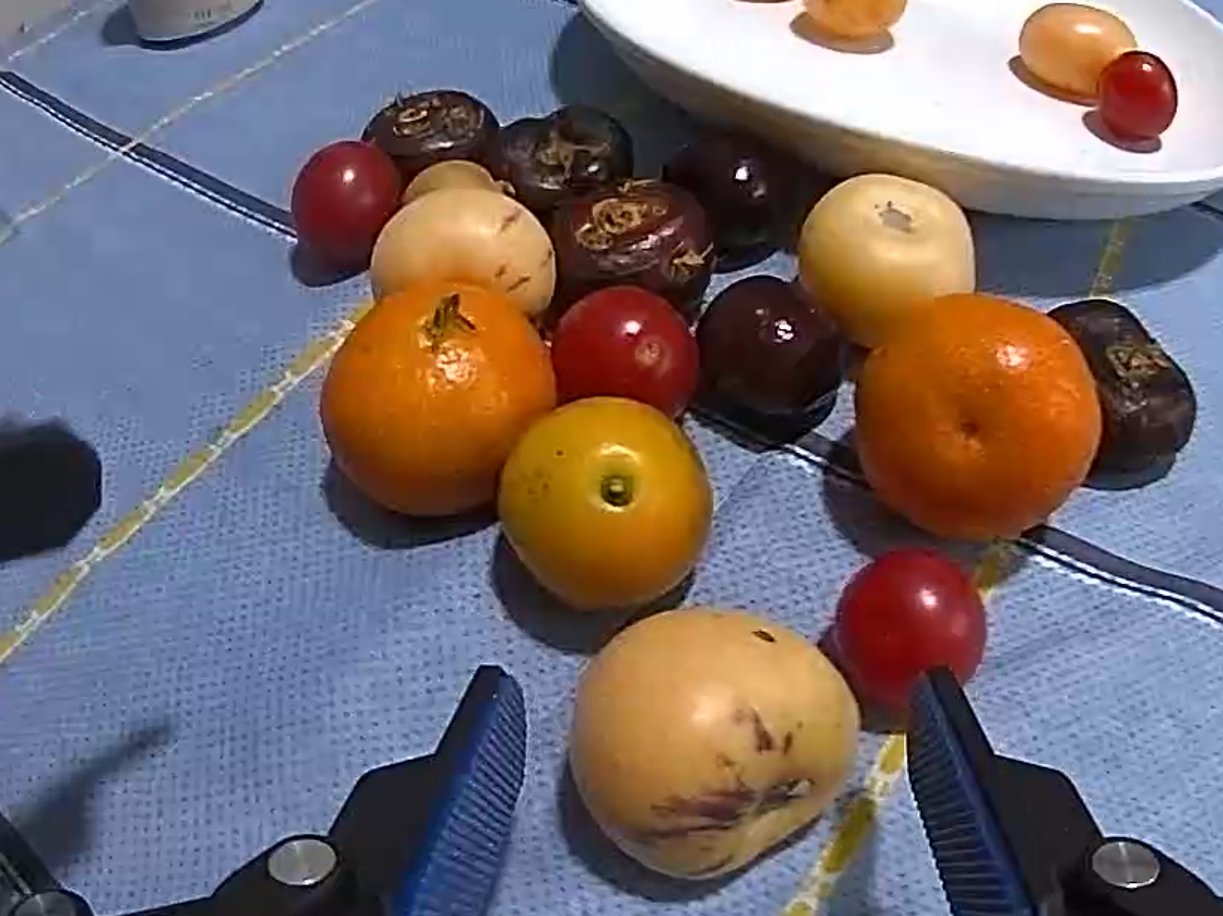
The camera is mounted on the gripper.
The width across the pale yellow fruit @ (709, 720) works out to 4 centimeters.
Between the pale yellow fruit @ (709, 720) and the white plate @ (940, 109), the nearer to the camera turns out to be the pale yellow fruit.
